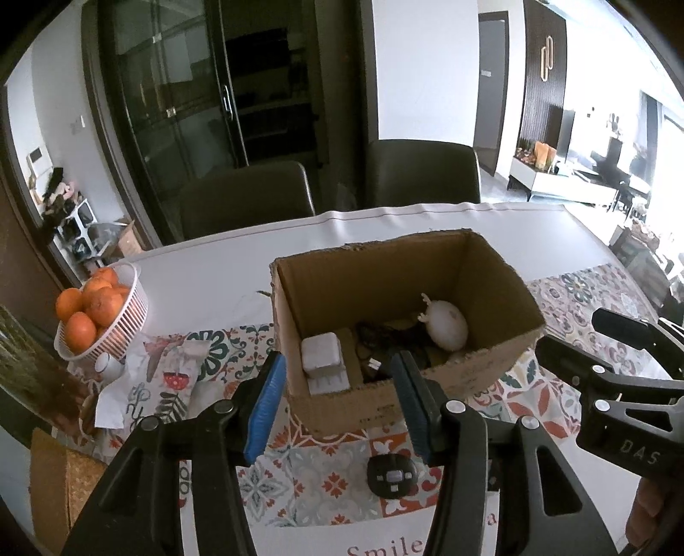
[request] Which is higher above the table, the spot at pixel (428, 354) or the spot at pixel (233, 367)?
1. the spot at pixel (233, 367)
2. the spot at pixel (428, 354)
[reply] 2.
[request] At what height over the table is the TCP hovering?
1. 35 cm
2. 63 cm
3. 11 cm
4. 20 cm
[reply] 4.
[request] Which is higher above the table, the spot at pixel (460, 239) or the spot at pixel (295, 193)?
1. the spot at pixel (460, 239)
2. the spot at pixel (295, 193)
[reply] 1.
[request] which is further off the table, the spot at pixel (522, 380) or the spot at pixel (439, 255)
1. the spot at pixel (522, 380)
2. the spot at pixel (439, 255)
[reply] 2.
